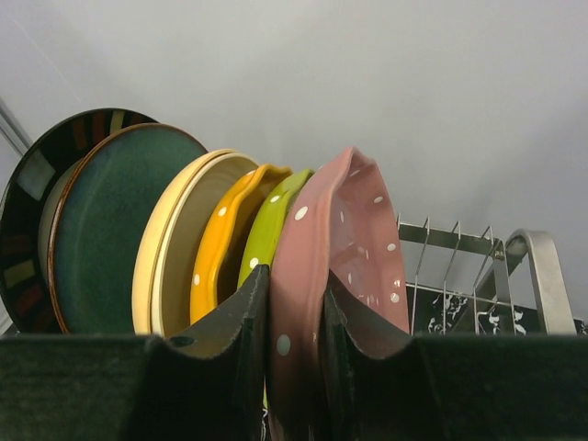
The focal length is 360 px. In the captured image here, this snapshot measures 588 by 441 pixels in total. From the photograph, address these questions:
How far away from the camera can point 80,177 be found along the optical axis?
0.231 metres

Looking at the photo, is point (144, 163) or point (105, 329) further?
point (144, 163)

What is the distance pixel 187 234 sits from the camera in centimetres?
23.5

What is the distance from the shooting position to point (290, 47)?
454mm

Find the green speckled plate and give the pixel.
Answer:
(276, 230)

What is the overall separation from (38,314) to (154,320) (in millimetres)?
90

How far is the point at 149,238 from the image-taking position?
22.3cm

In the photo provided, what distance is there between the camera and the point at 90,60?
556mm

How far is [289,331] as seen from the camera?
0.365 feet

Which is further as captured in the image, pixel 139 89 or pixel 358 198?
pixel 139 89

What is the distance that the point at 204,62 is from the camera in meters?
0.503

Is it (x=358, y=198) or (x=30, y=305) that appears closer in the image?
(x=358, y=198)

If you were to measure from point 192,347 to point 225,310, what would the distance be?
30 mm

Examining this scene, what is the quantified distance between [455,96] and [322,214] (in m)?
0.401

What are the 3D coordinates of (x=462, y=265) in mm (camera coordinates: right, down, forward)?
(311, 77, 676)

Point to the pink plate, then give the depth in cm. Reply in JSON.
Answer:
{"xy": [355, 230], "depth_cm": 20.7}

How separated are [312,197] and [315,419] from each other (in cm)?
7.2

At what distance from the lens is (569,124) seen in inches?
16.76

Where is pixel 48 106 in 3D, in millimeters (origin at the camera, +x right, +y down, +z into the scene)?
(-467, -221, 666)
